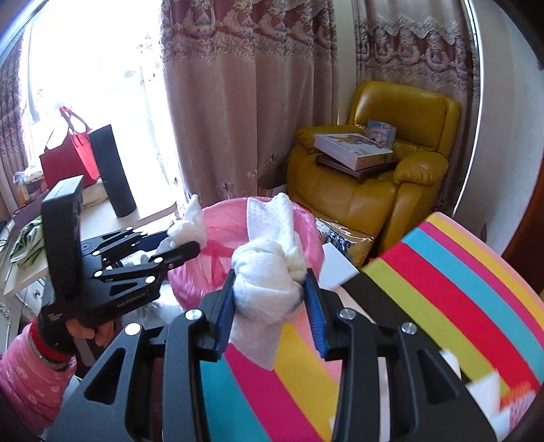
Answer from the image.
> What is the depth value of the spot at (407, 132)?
106.9 centimeters
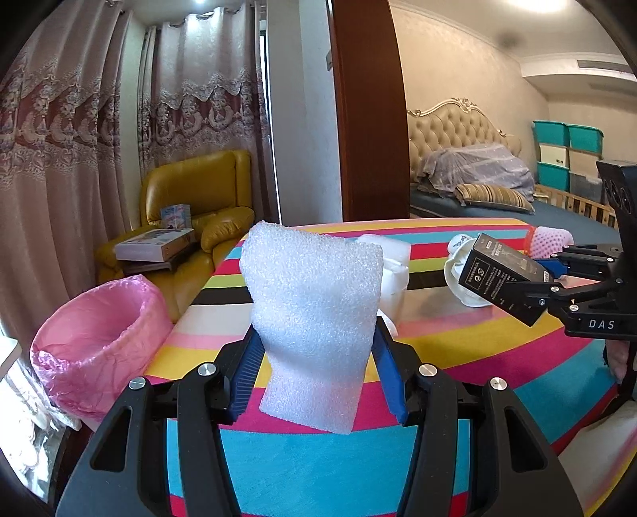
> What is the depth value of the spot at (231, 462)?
11.1 centimeters
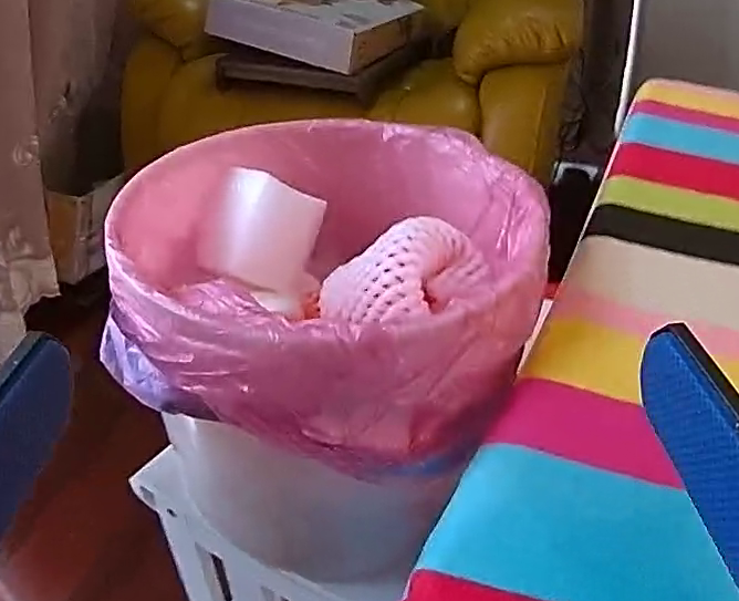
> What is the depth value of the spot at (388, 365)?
27.0 centimeters
